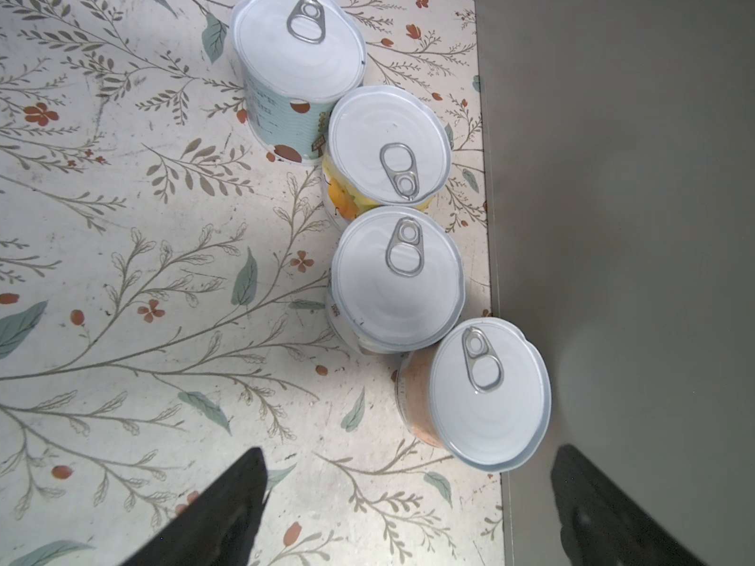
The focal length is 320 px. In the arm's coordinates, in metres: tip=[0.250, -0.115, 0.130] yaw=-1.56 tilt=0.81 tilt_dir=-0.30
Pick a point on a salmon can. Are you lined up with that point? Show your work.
Salmon can: pixel (489, 391)
Going straight down, the gripper lands at: (349, 423)
Error right in the picture ≈ 0.065 m
Error up in the picture ≈ 0.018 m
Picture right, in the arm's axes = (cos(yaw), sin(yaw)) = (cos(-1.56), sin(-1.56)) = (0.011, -1.000)
Picture up, in the arm's axes = (-sin(yaw), cos(yaw)) = (1.000, 0.011)
Move = error right × picture right + error up × picture up = 0.065 × (0.011, -1.000) + 0.018 × (1.000, 0.011) = (0.019, -0.065) m
Goal = tip + move = (0.250, -0.115) + (0.019, -0.065) = (0.269, -0.180) m
Distance to move = √(0.019² + (-0.065)²) = 0.068 m
Lined up (within 0.02 m)? 0.068 ≥ 0.02, so no
